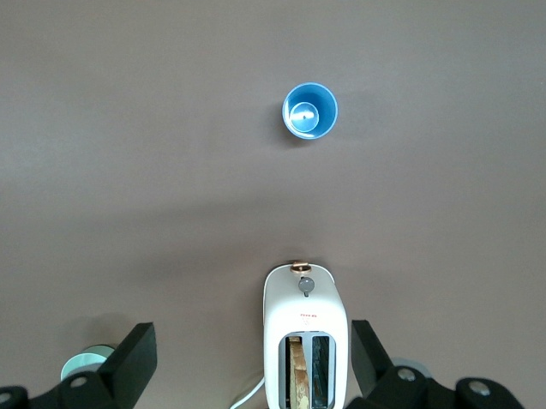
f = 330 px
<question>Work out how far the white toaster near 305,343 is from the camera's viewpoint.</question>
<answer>50.9 centimetres.</answer>
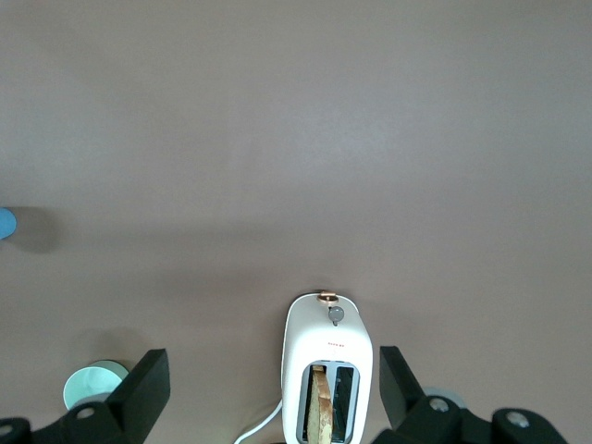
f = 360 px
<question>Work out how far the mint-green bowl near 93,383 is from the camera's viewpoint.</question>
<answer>67.4 centimetres.</answer>
